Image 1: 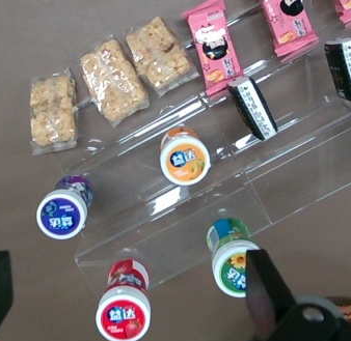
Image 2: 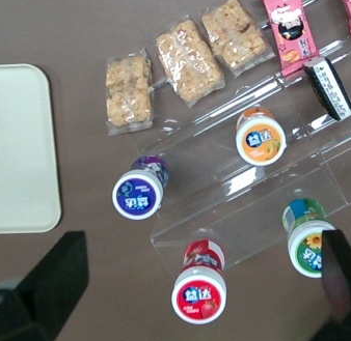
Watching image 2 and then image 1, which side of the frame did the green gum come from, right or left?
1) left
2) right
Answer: 2)
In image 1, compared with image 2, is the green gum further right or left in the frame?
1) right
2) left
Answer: 2)
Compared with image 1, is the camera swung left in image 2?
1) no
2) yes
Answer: 2)
